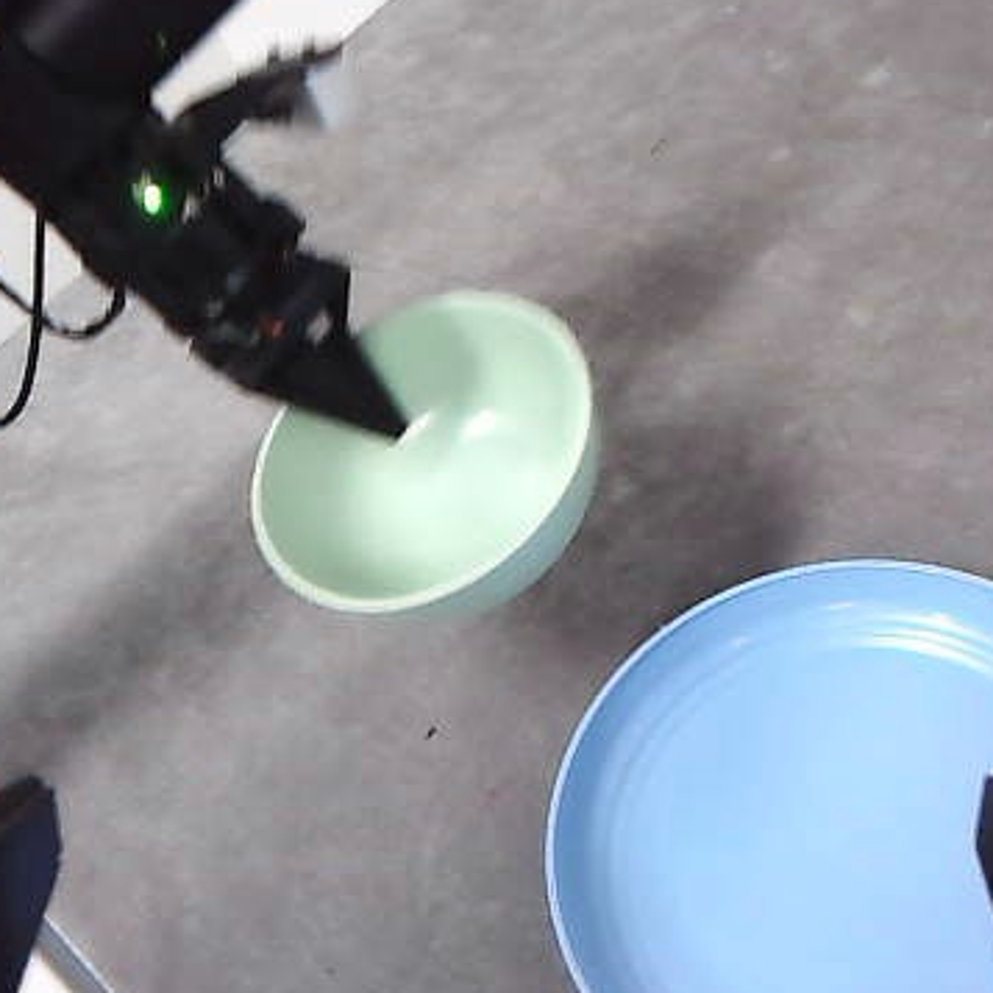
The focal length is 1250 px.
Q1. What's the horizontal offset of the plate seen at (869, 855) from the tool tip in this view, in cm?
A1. 11.4 centimetres to the right.

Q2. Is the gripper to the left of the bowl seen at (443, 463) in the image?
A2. Nope.

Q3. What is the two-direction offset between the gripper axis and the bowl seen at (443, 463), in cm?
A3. 2.9 centimetres to the left / 8.9 centimetres down.

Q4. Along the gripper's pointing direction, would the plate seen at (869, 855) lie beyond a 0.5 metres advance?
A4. Nope.

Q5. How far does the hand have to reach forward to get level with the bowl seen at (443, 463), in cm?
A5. Around 36.7 centimetres.

